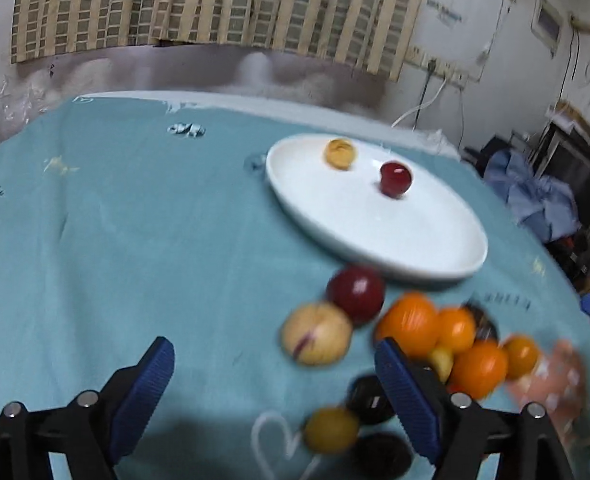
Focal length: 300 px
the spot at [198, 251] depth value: 21.3 centimetres
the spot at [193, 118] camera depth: 41.7 centimetres
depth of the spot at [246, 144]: 37.9 centimetres
